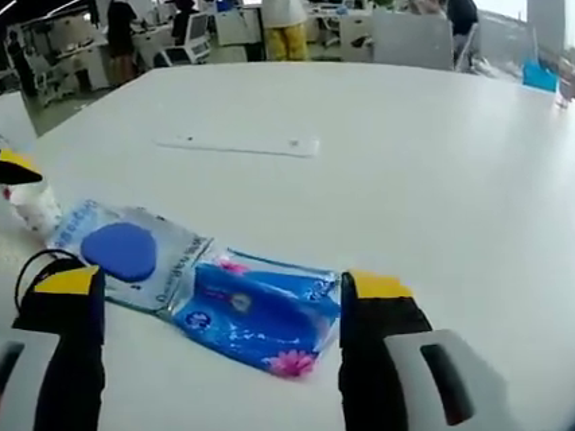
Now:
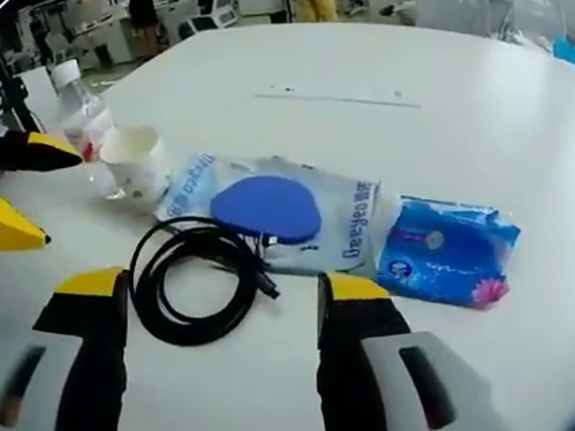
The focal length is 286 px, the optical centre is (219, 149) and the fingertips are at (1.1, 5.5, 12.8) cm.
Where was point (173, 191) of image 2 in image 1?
[60, 229]
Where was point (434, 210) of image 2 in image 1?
[234, 275]
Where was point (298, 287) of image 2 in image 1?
[126, 316]
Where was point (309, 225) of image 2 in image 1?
[142, 269]
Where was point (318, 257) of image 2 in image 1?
[139, 296]
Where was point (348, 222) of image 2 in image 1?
[170, 271]
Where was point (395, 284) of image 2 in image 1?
[190, 332]
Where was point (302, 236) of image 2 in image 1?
[134, 277]
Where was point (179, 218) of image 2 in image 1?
[58, 250]
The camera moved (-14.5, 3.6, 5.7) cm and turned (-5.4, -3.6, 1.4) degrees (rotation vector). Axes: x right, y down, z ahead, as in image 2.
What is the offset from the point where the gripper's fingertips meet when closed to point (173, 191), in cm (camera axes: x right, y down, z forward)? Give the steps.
Same point in image 1: (60, 229)
Lens distortion: too large to triangulate
Depth ≈ 30.1 cm
Right of the camera = (x − centre x) × depth ÷ focal length = (173 − 219) × 30.1 ÷ 286 = -4.8 cm
Down from the camera = (y − centre y) × depth ÷ focal length = (191 − 149) × 30.1 ÷ 286 = 4.4 cm
Offset = (right, down, depth) − fingertips = (-4.8, 4.4, 30.1) − (1.1, 5.5, 12.8) = (-5.9, -1.1, 17.3) cm
Would the fingertips close on that exact spot? no
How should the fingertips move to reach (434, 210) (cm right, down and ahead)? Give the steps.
Same point in image 1: (234, 275)
Lens distortion: too large to triangulate
Depth ≈ 17.9 cm
Right of the camera ≈ 17.5 cm
Down from the camera ≈ 5.0 cm
Offset = (right, down, depth) − fingertips = (17.5, 5.0, 17.9) − (1.1, 5.5, 12.8) = (16.4, -0.5, 5.1) cm
Would the fingertips close on that exact spot? no
